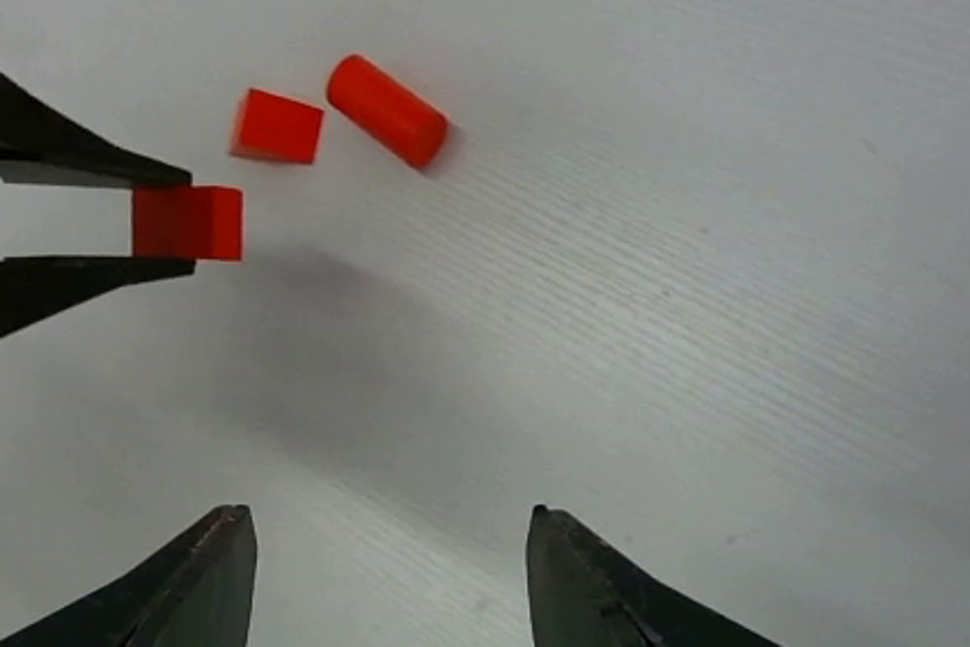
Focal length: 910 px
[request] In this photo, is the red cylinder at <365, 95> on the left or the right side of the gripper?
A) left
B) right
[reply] A
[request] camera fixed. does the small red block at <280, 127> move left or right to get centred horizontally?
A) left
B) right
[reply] B
